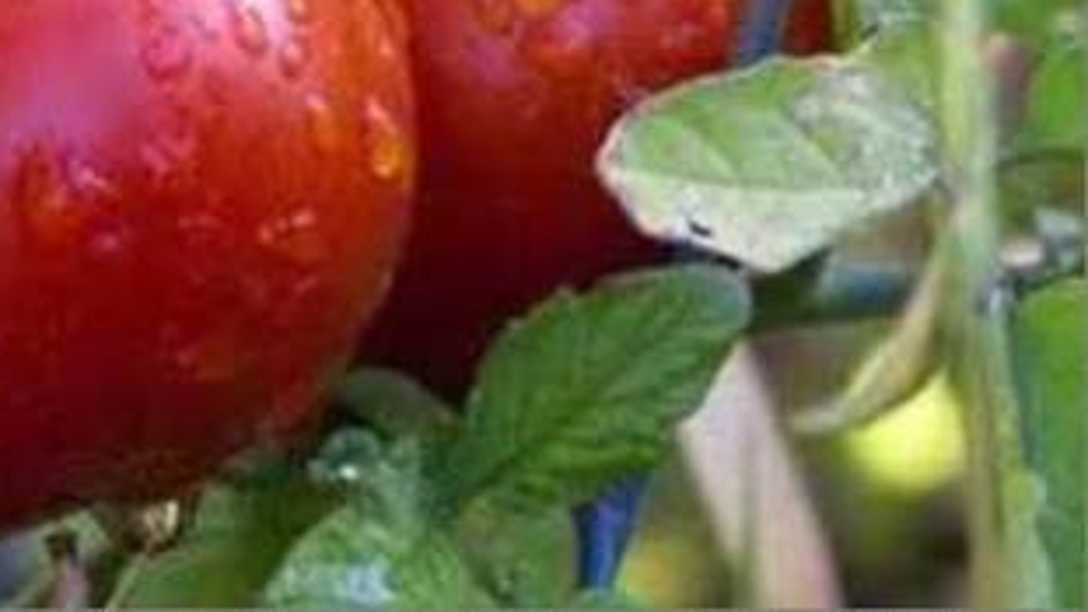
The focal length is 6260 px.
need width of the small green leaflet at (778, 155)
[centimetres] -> roughly 1.8 centimetres
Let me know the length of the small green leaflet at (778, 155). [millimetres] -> roughly 30 millimetres
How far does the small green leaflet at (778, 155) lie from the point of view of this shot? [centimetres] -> roughly 57.2 centimetres
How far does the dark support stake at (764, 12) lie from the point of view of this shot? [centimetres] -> roughly 64.1 centimetres
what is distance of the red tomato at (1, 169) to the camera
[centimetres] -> roughly 59.5 centimetres
